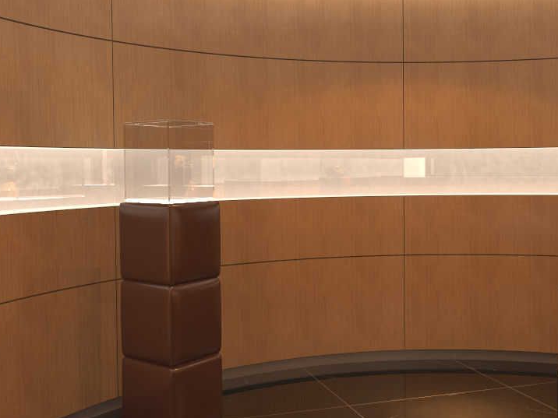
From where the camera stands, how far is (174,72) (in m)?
5.13

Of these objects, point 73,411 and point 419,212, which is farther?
point 419,212

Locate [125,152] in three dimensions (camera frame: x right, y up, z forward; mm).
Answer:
(-967, 357, 4308)

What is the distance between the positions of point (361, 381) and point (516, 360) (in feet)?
4.94

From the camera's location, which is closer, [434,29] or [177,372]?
[177,372]

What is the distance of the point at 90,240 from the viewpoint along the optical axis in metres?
4.64

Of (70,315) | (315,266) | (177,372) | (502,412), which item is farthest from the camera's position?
(315,266)

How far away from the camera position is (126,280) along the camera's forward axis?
434cm

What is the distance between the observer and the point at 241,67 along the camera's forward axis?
18.0ft

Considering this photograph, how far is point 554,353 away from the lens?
6020 millimetres

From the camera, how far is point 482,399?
5120 millimetres

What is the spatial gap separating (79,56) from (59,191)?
91 cm

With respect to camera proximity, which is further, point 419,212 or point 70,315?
point 419,212

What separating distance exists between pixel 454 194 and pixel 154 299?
301 centimetres

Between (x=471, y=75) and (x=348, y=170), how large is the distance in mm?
1337

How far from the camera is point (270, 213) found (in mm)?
5675

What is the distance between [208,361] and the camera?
435 cm

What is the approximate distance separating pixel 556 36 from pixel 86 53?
151 inches

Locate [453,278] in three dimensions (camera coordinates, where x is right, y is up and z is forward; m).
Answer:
(1.51, -0.60, 6.06)

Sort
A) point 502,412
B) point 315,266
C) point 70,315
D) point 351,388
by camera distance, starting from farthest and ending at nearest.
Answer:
point 315,266, point 351,388, point 502,412, point 70,315

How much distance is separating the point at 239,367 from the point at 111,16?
2.92 meters

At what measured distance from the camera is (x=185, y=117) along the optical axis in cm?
521

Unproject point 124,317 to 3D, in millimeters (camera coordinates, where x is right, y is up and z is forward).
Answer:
(-969, -682, 4333)
